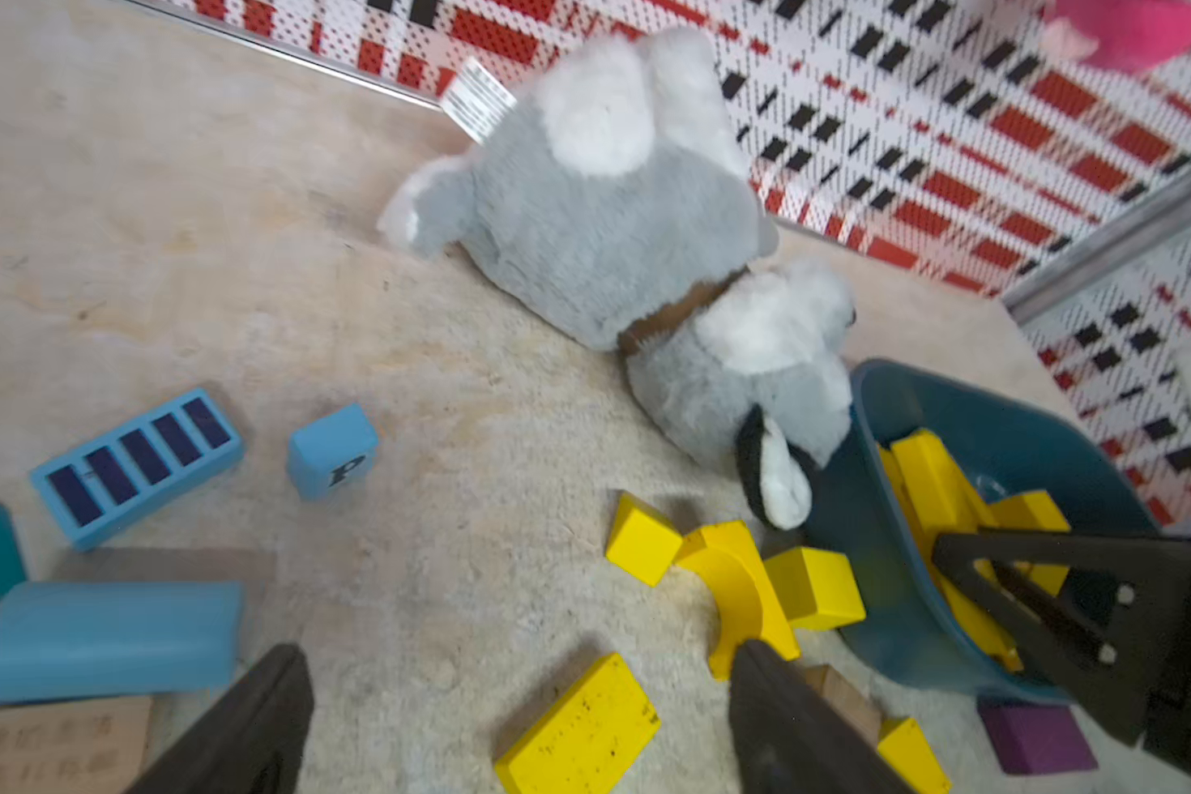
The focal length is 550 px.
### is the yellow brick seen at (646,543) thinner than 0.02 metres across
no

### In this picture, how far from the camera is the yellow block seen at (569,759)? Measure in m.
0.195

